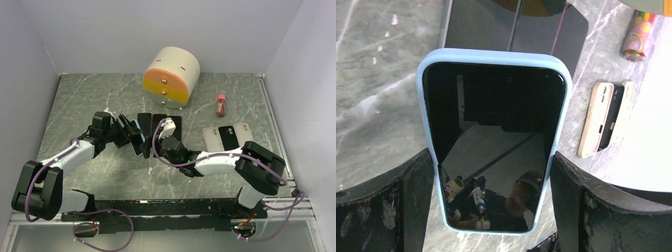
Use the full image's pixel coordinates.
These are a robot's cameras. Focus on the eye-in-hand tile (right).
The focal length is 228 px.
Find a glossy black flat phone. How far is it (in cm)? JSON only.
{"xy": [492, 105], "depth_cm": 11.6}
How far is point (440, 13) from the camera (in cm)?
17.2
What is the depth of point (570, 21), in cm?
28.2
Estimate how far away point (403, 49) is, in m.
0.16
